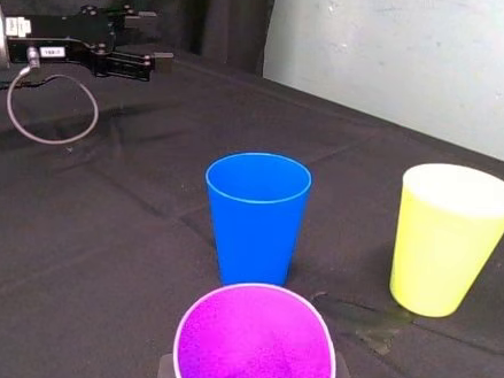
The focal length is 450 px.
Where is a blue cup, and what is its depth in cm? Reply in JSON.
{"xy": [257, 190], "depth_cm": 31.0}
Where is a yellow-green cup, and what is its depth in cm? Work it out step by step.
Position in the image: (439, 276)
Opposite edges: (446, 315), (465, 167)
Size in the image = sqrt((465 - 446)**2 + (315 - 167)**2) = 149 px
True size ~ 9.4 cm
Depth = focal length * true size / size in the image = 450 * 9.4 / 149 = 28.4 cm
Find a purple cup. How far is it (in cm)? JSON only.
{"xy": [255, 356], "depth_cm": 18.9}
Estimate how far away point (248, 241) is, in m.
0.265
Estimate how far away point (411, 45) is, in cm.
78.0
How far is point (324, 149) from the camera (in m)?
0.498
